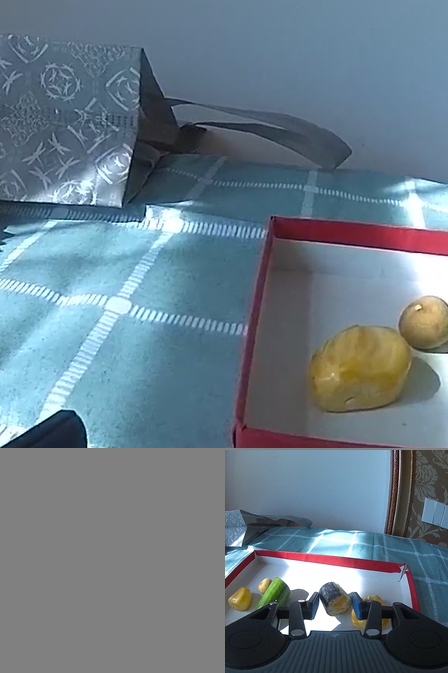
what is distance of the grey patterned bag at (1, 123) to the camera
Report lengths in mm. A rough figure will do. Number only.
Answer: 420
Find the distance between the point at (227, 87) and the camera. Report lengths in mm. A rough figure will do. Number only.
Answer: 689
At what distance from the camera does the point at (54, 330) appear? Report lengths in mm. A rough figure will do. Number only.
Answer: 289
